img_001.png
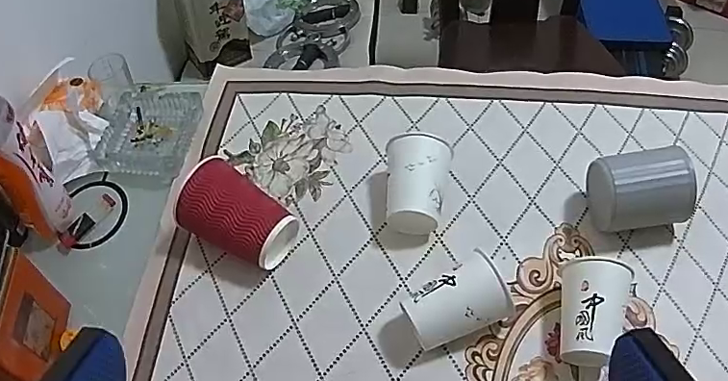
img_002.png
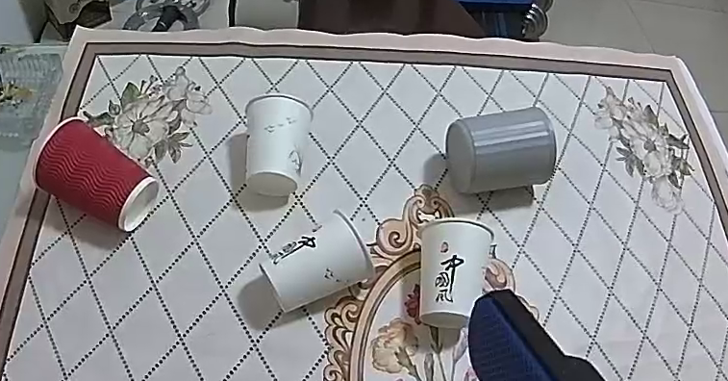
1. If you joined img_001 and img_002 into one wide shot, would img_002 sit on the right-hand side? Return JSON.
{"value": "yes"}
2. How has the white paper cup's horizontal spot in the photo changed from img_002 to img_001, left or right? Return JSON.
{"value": "right"}
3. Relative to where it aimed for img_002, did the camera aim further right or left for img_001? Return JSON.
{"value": "left"}
